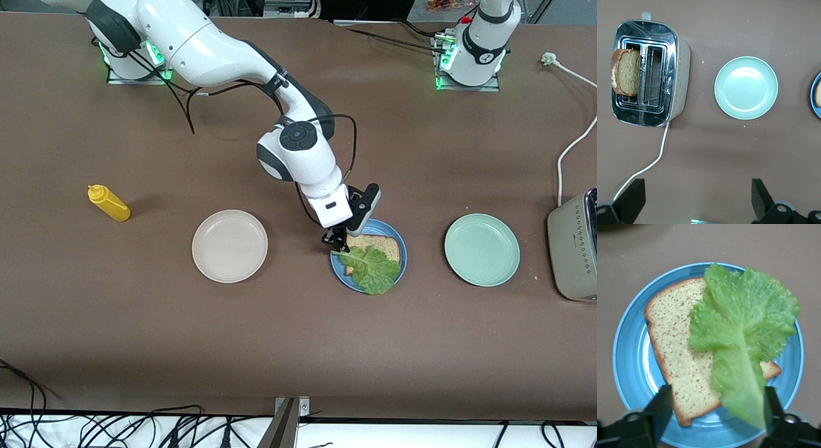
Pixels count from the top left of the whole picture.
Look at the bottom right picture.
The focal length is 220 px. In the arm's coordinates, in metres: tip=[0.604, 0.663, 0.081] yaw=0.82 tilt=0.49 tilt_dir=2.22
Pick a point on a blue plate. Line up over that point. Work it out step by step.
Blue plate: pixel (634, 372)
Going straight down, the gripper lands at: (717, 397)
Gap right in the image ≈ -0.084 m
Gap up in the image ≈ 0.024 m
Image right, in the arm's axes = (cos(yaw), sin(yaw)) = (cos(0.82), sin(0.82)) = (0.682, 0.731)
Image up, in the arm's axes = (-sin(yaw), cos(yaw)) = (-0.731, 0.682)
Move = gap right × image right + gap up × image up = -0.084 × (0.682, 0.731) + 0.024 × (-0.731, 0.682) = (-0.075, -0.045) m
New position = tip + move = (0.604, 0.663) + (-0.075, -0.045) = (0.529, 0.618) m
Length of the move = √((-0.075)² + (-0.045)²) = 0.087 m
Already lined up (within 0.02 m)? 0.087 ≥ 0.02, so no
